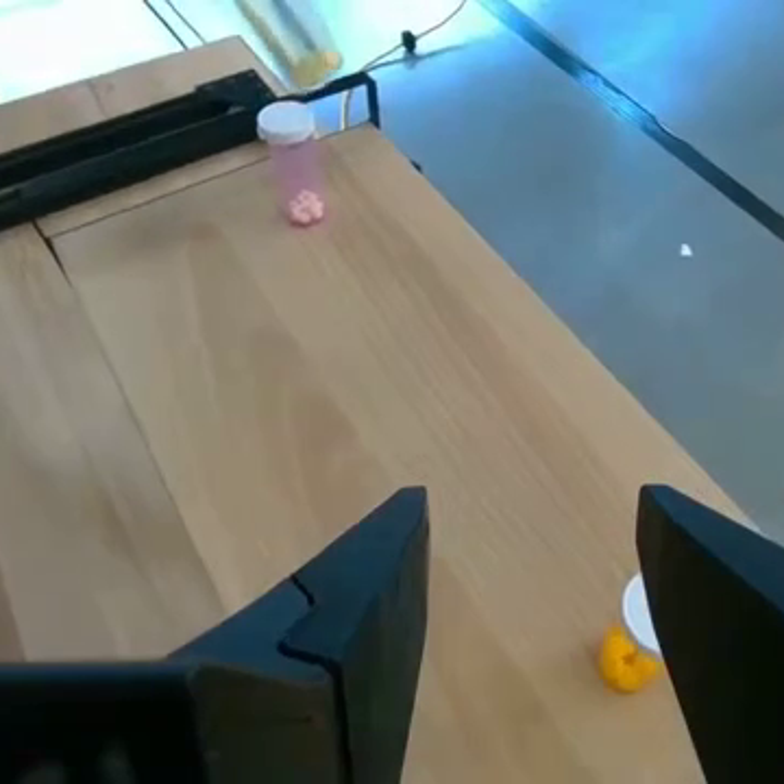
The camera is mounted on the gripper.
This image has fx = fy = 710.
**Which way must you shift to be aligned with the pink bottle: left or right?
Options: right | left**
left

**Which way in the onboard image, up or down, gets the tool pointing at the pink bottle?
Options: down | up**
up

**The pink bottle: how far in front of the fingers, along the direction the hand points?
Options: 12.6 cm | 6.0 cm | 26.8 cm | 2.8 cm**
26.8 cm

